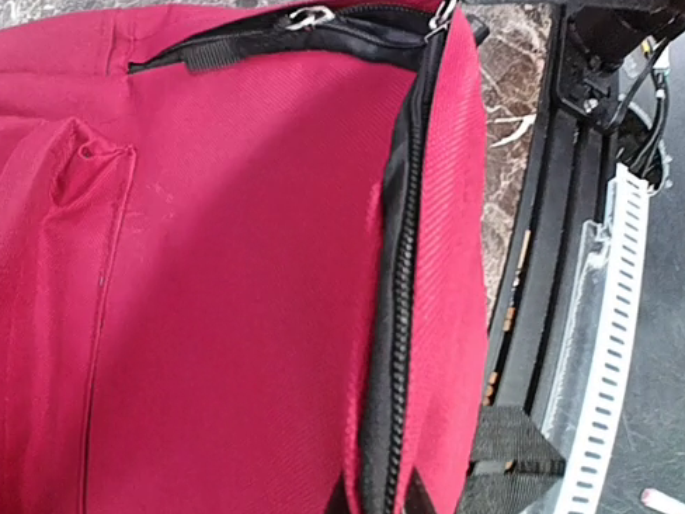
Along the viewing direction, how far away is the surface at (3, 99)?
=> 8.1 inches
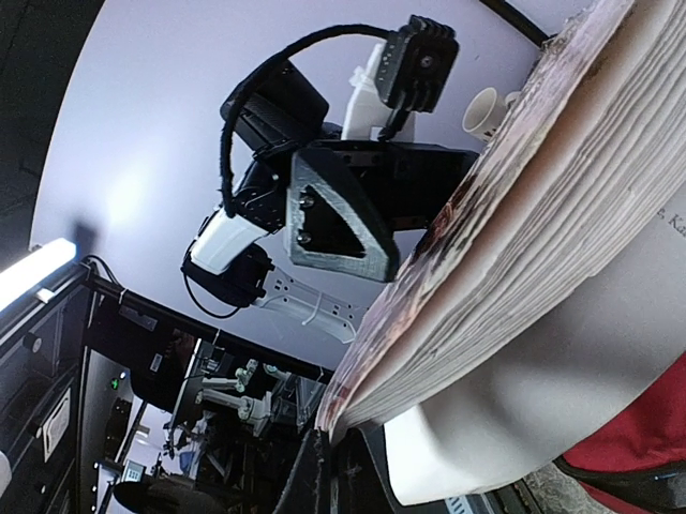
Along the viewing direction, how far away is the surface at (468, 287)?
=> 2.4 inches
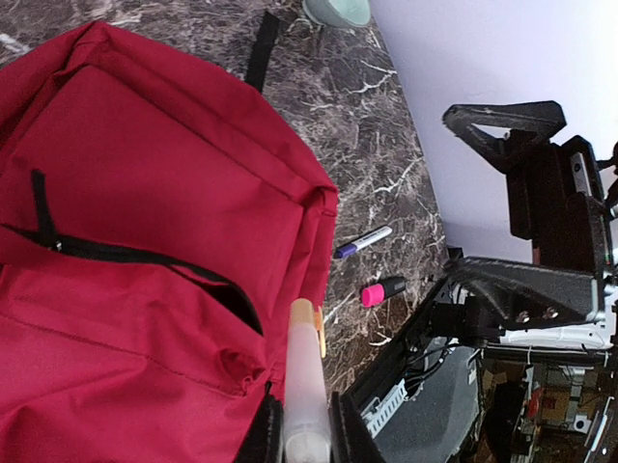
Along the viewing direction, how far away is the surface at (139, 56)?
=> 8.2 inches
